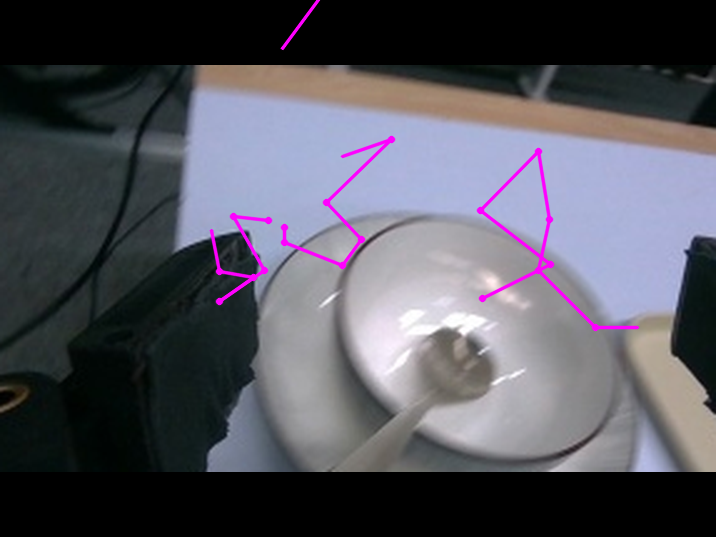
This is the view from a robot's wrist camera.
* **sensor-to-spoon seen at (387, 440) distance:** 7.0 inches
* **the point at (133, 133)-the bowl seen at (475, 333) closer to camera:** the bowl seen at (475, 333)
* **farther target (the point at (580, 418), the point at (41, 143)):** the point at (41, 143)
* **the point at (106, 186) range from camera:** 47.3 inches
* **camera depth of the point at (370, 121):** 16.7 inches
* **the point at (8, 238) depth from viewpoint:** 41.9 inches
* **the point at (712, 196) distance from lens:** 18.5 inches
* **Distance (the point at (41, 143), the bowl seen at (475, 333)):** 50.5 inches
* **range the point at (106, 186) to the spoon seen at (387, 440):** 46.5 inches
